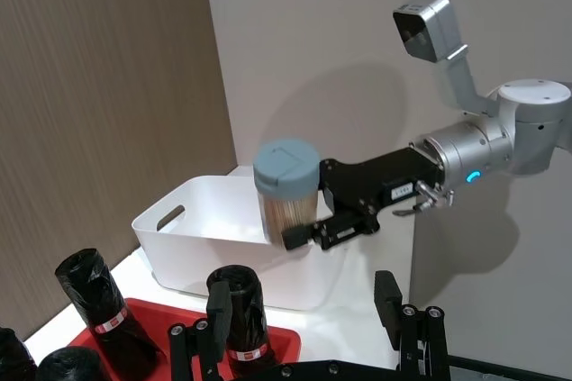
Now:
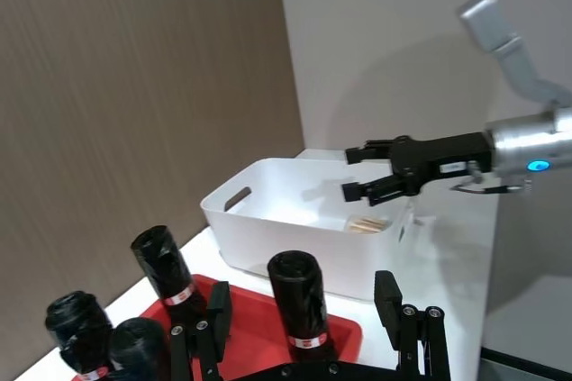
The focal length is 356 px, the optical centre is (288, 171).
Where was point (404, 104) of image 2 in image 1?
[332, 123]
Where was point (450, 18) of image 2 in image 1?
[370, 46]
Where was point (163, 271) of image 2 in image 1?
[93, 297]
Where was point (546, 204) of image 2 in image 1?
[455, 212]
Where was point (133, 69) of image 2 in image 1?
[55, 83]
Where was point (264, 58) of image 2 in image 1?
[196, 75]
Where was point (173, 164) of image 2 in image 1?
[100, 183]
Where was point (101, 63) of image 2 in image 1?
[17, 75]
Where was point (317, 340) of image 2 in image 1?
[258, 352]
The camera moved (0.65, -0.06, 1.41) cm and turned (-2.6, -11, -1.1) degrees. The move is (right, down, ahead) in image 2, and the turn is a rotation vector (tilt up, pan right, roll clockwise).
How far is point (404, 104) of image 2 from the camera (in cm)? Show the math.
Match in image 1: (332, 123)
Lens distortion: small
With the camera's turn undone = (332, 123) rotated by (2.6, 11, 1.1) degrees = (406, 105)
Disparity in x = 406 − 404 = 2 px, too small to triangulate
Depth ≈ 80.9 cm
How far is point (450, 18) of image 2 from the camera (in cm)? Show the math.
Match in image 1: (370, 46)
Lens distortion: small
With the camera's turn undone = (370, 46) rotated by (2.6, 11, 1.1) degrees = (451, 21)
Disparity in y = 21 − 18 = 3 px, too small to triangulate
Depth ≈ 68.6 cm
